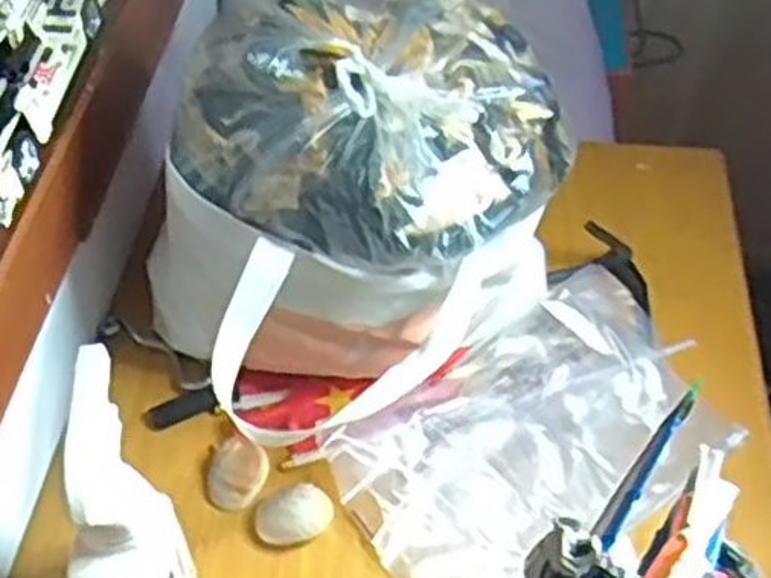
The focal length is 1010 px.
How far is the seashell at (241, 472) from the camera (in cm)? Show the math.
Opposite edges: (253, 442), (217, 508)
Physical size: about 5.5 cm
Size in the image = sqrt((253 - 217)^2 + (508 - 442)^2) = 75 px
Depth = focal length * physical size / size in the image = 1010 * 5.5 / 75 = 74.1 cm
